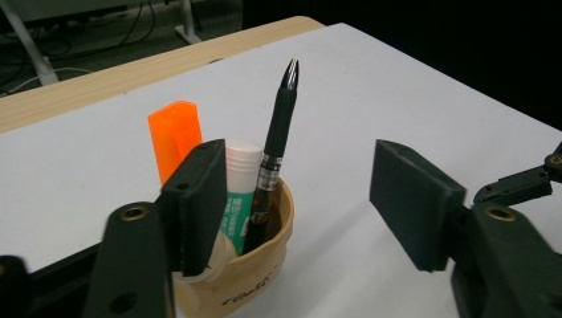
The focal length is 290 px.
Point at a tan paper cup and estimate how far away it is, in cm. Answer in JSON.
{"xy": [261, 274], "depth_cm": 16.8}
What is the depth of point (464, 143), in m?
0.331
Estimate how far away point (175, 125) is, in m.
0.127
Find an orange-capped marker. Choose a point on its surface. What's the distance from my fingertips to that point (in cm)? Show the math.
Where the fingertips would meet: pixel (305, 178), depth ≈ 11.4 cm
Orange-capped marker: pixel (175, 135), depth ≈ 12.8 cm
Ahead = object depth - fingertip depth = 12.8 - 11.4 = 1.4 cm
Right of the fingertips ≈ -5.6 cm
Down from the fingertips ≈ -1.8 cm
Total distance = √(ahead² + right² + down²) = √(1.4² + (-5.6)² + (-1.8)²) = 6.0 cm
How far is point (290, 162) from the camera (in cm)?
28.8
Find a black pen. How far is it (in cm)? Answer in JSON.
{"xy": [273, 155], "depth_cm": 16.2}
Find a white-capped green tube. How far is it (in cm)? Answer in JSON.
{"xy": [239, 192], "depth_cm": 16.0}
